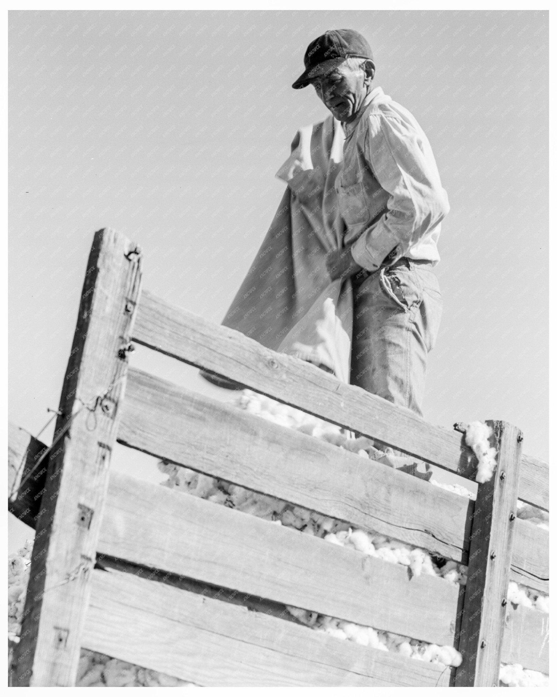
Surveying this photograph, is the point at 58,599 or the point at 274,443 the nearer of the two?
the point at 58,599

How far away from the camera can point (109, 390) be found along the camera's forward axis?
2.18 m

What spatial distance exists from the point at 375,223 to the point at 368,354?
0.57 m

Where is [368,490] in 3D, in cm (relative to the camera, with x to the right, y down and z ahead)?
(28, 45, 272)

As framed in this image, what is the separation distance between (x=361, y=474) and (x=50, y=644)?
1110 mm

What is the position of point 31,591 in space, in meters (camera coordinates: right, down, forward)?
(-0.57, 0.56, 2.02)

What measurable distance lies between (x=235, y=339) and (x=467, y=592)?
123 cm

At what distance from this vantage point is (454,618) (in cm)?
288

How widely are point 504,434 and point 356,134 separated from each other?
1.53 metres

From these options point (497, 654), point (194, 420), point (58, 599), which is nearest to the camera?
point (58, 599)

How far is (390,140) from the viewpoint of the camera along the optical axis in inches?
145

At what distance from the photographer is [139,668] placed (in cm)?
226

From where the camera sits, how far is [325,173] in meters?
4.20

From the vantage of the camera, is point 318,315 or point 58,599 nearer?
point 58,599

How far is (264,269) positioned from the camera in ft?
13.7

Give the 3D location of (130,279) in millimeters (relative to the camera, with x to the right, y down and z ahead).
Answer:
(-389, -180, 2279)

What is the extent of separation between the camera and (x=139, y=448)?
225 cm

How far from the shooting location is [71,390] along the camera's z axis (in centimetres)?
215

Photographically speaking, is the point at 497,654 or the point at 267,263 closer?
the point at 497,654

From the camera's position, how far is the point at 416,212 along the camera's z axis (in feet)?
11.7

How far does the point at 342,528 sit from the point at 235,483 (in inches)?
18.5

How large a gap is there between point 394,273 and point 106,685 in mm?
2122

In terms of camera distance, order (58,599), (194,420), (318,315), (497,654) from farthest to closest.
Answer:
(318,315) > (497,654) > (194,420) > (58,599)
